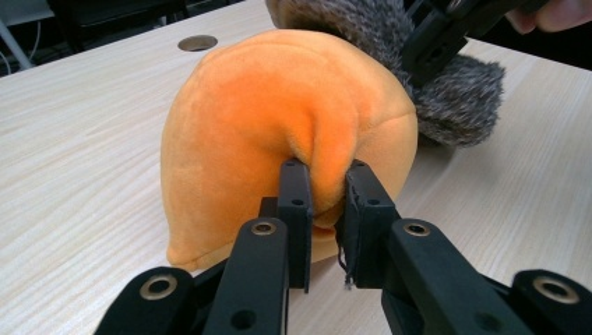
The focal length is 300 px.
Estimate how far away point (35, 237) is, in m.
0.187
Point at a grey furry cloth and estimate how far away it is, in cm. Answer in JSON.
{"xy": [457, 101], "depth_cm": 16.6}
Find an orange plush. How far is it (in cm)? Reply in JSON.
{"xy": [286, 95], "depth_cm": 9.2}
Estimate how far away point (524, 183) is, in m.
0.219
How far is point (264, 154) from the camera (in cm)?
9.9
